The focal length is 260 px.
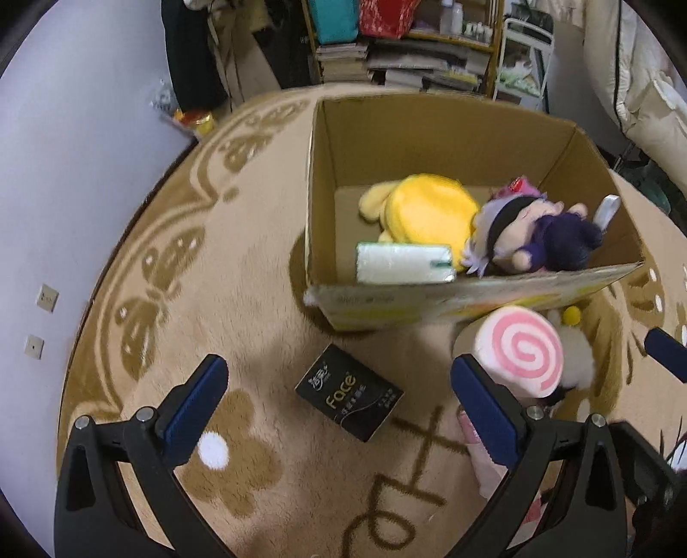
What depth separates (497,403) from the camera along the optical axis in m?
0.072

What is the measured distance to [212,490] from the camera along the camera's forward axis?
160 millimetres

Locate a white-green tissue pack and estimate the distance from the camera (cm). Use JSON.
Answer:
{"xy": [403, 263], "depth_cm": 14.1}

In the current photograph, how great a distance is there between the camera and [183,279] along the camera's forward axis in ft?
0.823

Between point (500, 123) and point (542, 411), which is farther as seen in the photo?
point (500, 123)

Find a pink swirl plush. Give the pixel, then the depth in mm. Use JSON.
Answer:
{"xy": [521, 350], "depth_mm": 140}

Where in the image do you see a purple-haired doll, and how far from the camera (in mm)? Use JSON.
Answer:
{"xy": [533, 238], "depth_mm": 127}

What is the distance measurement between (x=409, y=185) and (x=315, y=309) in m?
0.127

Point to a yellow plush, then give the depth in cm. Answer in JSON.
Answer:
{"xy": [424, 210], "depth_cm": 18.5}

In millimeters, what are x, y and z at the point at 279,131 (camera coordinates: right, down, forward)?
(-91, -227, 352)

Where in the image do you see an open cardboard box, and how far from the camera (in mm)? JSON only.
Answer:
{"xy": [442, 133], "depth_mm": 185}

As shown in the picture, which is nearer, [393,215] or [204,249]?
[393,215]

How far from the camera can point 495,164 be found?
0.692 ft

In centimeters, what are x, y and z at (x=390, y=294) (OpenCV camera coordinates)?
(2.1, 0.6, 11.0)

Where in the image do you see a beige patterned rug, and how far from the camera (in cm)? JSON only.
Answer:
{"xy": [171, 274], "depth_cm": 26.5}

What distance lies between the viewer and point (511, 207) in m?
0.147

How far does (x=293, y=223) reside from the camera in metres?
0.260

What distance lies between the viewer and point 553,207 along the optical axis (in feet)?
0.427

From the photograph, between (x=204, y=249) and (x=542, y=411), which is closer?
(x=542, y=411)

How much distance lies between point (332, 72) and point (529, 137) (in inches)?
37.48

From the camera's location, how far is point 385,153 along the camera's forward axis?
209 mm

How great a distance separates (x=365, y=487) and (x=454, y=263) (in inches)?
7.38

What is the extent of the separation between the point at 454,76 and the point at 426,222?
0.984 metres
